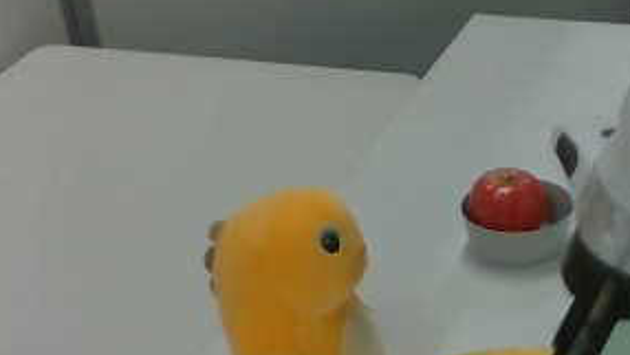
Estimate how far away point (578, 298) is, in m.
0.908
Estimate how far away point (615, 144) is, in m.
0.823
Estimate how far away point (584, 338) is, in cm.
92.2
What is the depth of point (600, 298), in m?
0.894
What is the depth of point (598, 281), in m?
0.886
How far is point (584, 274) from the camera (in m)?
0.891
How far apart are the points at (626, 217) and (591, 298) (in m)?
0.086
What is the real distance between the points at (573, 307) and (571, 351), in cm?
3.7
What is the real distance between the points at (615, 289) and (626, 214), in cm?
7.2
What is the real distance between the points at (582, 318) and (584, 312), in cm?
0.6
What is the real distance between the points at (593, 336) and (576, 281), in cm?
4.3
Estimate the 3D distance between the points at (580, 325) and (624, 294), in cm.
4.8
